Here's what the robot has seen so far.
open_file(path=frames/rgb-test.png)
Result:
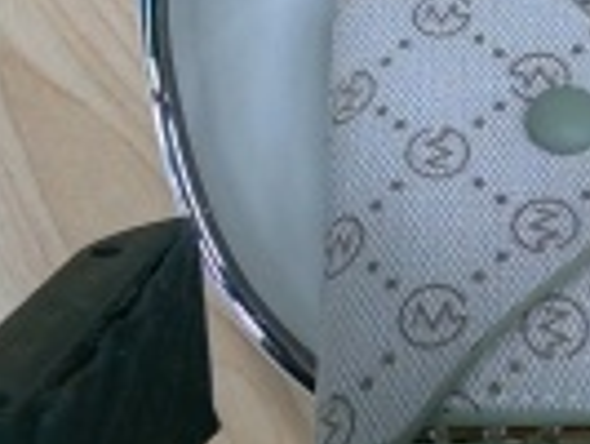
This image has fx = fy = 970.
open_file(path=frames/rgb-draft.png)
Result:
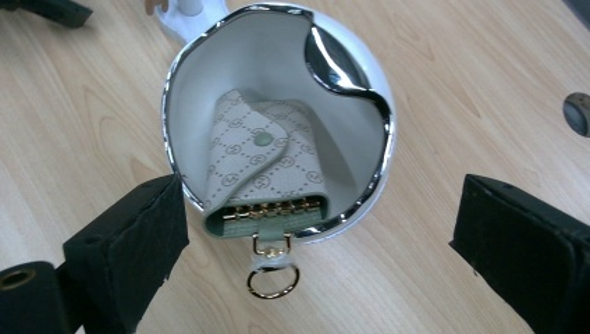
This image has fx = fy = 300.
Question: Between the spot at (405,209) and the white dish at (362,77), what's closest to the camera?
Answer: The white dish at (362,77).

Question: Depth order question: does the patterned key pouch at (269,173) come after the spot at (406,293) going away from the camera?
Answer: No.

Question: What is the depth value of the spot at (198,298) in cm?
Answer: Approximately 21.8 cm.

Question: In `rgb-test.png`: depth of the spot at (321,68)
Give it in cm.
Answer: Approximately 15.6 cm.

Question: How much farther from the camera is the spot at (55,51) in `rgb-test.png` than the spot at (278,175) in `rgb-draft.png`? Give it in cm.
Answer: 5.3 cm.

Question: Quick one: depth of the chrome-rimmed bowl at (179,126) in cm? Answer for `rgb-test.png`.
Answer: Approximately 14.0 cm.

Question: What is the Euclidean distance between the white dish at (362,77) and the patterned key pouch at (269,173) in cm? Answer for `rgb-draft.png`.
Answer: Approximately 6.6 cm.

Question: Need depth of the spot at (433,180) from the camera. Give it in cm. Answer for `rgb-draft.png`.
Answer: Approximately 26.6 cm.

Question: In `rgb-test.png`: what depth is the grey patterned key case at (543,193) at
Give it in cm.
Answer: Approximately 12.1 cm.

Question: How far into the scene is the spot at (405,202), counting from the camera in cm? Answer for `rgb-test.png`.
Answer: Approximately 12.5 cm.

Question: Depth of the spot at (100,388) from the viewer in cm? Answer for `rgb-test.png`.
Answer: Approximately 7.7 cm.

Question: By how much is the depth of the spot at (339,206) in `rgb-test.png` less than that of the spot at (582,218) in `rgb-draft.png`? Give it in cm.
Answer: 14.8 cm.

